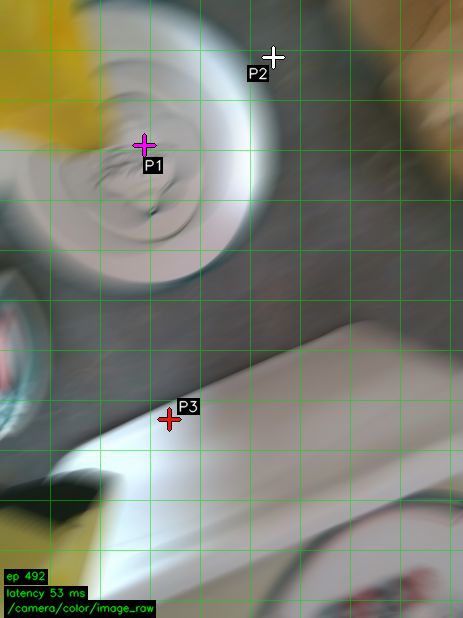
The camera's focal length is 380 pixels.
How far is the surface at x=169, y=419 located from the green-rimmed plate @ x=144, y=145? Approx. 18.9 centimetres.
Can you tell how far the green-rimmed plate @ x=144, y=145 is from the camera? Approx. 25.5 centimetres.
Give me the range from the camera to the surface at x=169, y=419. Approx. 26.5 centimetres.
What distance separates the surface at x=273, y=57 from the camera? Approx. 25.5 centimetres.
